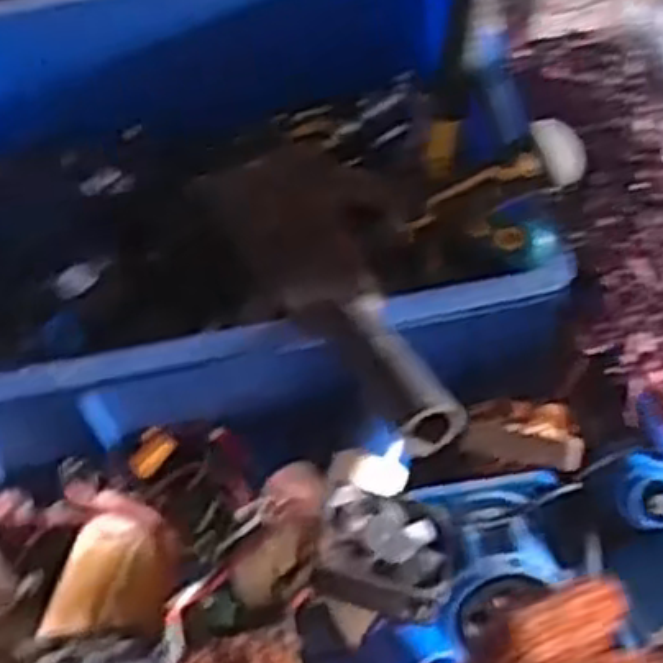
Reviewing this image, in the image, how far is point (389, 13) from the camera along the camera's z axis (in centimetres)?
93.5

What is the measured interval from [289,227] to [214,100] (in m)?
0.24

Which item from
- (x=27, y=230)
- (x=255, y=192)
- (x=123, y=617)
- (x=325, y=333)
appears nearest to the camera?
(x=325, y=333)

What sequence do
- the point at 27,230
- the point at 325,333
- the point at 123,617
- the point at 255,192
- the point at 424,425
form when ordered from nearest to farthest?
the point at 424,425 → the point at 325,333 → the point at 123,617 → the point at 255,192 → the point at 27,230

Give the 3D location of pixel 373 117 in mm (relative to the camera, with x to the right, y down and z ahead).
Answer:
(37, -187, 924)

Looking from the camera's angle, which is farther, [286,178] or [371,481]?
[286,178]

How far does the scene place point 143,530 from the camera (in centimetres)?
73.0

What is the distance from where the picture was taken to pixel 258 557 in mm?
733

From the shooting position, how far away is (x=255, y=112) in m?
0.98

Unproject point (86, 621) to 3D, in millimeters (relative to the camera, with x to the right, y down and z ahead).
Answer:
(-159, 187, 713)

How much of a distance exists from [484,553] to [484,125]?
1.001 ft

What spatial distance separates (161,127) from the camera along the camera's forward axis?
974 mm

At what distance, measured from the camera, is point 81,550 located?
0.71m

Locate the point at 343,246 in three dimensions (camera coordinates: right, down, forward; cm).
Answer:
(0.9, -6.1, 76.4)

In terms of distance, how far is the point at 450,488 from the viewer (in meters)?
0.73

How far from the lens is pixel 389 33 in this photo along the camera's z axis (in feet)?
3.09

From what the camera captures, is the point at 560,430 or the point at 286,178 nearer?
the point at 560,430

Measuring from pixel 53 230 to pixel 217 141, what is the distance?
6.64 inches

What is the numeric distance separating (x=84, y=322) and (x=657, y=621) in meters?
0.49

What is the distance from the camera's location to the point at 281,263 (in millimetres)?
757

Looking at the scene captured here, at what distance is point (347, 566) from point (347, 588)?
0.66 inches

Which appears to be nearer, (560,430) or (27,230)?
(560,430)

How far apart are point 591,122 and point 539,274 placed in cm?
12.6
